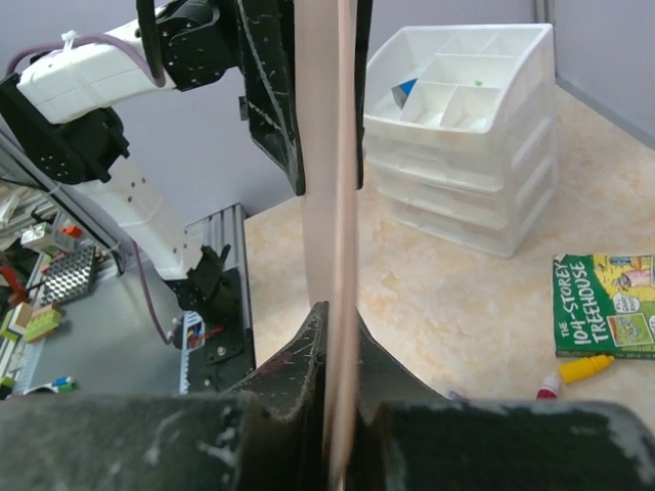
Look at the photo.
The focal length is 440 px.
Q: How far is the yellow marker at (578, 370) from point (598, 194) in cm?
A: 30.3 centimeters
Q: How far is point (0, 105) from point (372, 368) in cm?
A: 52.6 centimeters
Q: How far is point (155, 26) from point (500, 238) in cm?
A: 49.5 centimeters
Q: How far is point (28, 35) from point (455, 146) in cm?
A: 69.8 centimeters
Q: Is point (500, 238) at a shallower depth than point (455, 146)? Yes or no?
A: No
